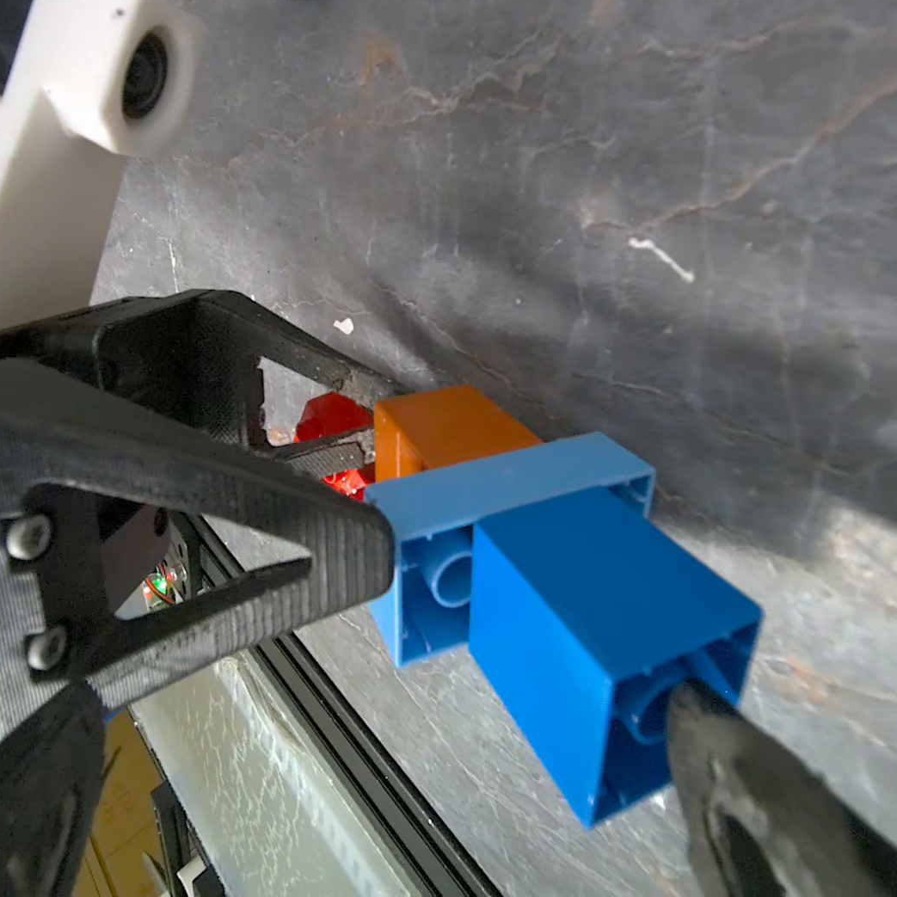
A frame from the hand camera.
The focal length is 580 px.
1. What's the hand-relative offset to the blue square @ (582, 648)?
right 2.9 cm, up 1.5 cm, back 0.1 cm
